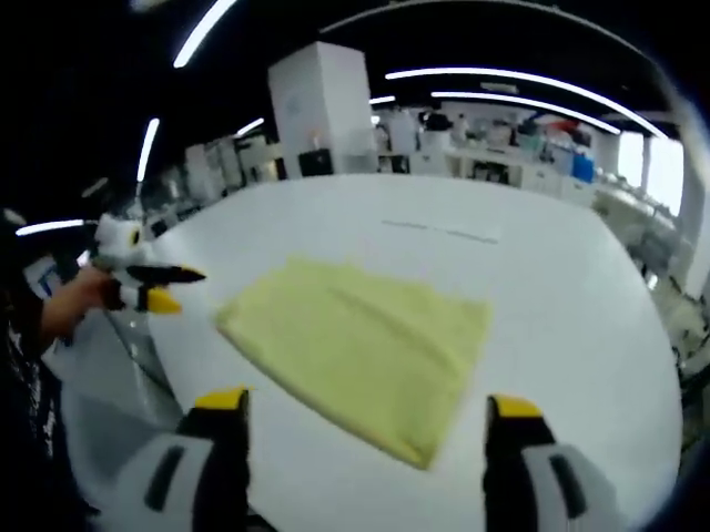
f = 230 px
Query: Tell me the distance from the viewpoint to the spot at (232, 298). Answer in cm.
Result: 38.2 cm or so.
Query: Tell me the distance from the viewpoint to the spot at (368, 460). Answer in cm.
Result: 16.2 cm or so.
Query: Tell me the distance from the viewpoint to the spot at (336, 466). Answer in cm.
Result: 16.2 cm or so.
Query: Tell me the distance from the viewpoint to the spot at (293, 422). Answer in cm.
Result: 20.0 cm or so.
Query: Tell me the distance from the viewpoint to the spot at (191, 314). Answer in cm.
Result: 37.0 cm or so.
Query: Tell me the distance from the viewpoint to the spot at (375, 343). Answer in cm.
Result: 26.2 cm or so.
